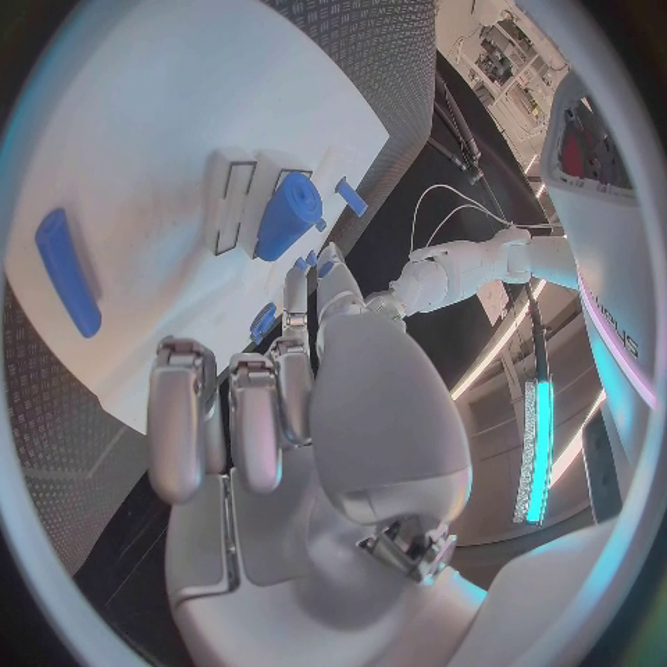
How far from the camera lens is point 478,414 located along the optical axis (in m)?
2.418

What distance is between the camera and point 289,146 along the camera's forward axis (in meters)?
0.109

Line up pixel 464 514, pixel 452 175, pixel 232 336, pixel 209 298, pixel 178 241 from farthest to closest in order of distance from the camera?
1. pixel 464 514
2. pixel 452 175
3. pixel 232 336
4. pixel 209 298
5. pixel 178 241

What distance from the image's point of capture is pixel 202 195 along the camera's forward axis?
0.081 m

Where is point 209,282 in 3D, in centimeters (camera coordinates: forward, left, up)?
(14.0, 10.2, 3.5)

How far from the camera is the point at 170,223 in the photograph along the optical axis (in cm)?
7.3

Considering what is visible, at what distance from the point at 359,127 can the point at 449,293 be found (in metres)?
0.327

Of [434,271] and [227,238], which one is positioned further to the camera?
[434,271]

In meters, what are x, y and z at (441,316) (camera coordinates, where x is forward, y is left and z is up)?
(0.999, -0.681, 0.082)

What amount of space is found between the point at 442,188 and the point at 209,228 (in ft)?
2.544

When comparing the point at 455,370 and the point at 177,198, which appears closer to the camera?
the point at 177,198

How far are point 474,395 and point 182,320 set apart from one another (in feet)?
11.930

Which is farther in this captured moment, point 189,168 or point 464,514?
point 464,514

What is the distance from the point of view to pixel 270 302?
13.05 inches

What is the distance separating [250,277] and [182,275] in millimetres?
99

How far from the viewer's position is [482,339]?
3.169ft

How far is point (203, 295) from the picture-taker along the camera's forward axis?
14.3 cm

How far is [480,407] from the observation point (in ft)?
7.932

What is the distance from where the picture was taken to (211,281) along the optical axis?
0.143m

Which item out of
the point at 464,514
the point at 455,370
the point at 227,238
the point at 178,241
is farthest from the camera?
the point at 464,514

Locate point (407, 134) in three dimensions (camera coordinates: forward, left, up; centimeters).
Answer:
(27.5, -16.2, 32.3)

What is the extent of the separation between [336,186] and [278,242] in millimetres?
129

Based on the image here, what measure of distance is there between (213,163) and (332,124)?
4.24 inches
